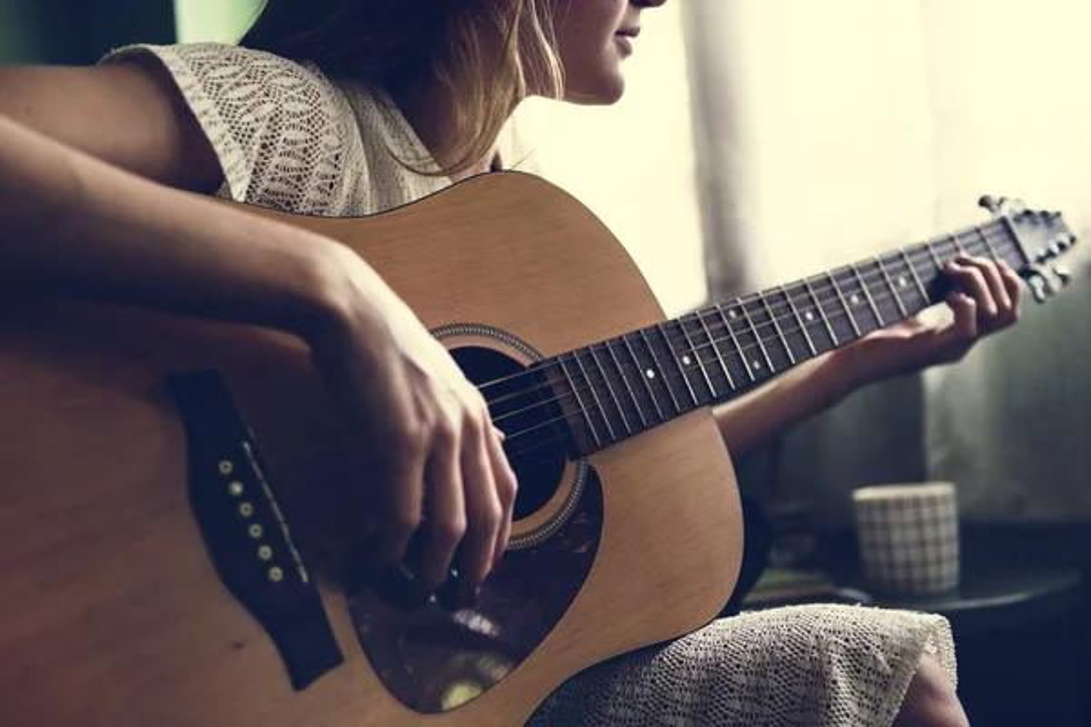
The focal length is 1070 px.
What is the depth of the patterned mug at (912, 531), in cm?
136.9
